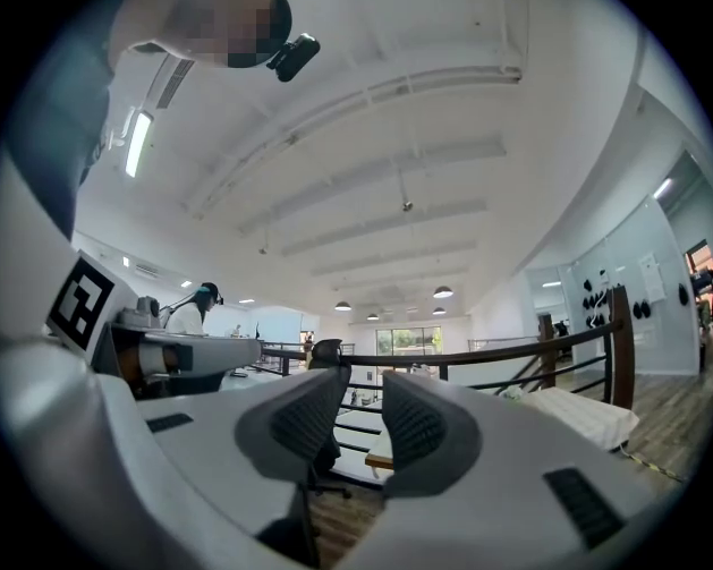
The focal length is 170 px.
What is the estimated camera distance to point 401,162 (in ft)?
7.874

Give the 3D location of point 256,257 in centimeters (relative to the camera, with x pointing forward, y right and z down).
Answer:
(503.9, -321.8, -88.2)

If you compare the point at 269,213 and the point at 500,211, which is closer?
the point at 500,211

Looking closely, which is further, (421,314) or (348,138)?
(421,314)

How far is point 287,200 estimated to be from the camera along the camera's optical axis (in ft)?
10.325

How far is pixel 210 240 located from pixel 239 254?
982 mm

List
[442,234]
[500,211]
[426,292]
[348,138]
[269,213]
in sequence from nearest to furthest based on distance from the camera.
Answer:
1. [348,138]
2. [500,211]
3. [269,213]
4. [442,234]
5. [426,292]

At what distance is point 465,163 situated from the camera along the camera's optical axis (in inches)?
82.66

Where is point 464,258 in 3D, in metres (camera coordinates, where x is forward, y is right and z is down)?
(5.058, 3.556, -0.870)

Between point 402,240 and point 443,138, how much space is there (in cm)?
286.3

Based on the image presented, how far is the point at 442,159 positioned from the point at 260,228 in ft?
13.803

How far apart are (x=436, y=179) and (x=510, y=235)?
172.2cm

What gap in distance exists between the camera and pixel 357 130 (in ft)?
6.250

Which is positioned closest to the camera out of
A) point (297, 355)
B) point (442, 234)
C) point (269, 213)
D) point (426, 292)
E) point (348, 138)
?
point (297, 355)

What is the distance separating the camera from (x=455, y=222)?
3.723m

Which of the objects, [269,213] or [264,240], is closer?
[269,213]

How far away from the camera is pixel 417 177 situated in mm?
2677

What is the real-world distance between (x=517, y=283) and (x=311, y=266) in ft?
19.917

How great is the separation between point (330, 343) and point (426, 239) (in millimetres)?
4296

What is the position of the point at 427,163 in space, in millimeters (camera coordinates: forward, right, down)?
(2249, 1120, -1922)

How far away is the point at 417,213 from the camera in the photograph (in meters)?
3.632

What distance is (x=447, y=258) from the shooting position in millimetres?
5139

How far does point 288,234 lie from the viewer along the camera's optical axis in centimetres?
437.2
